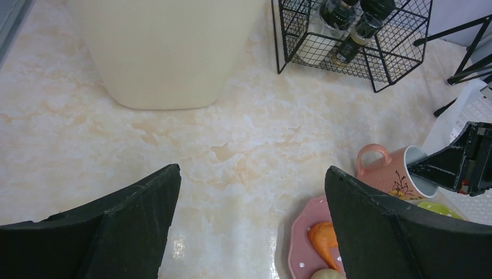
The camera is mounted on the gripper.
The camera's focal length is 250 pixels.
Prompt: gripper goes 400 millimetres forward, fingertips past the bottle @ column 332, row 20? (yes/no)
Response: yes

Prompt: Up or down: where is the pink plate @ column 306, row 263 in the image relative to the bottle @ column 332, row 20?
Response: down

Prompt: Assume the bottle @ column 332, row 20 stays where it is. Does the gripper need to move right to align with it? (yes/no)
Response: yes

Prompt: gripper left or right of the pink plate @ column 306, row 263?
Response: left

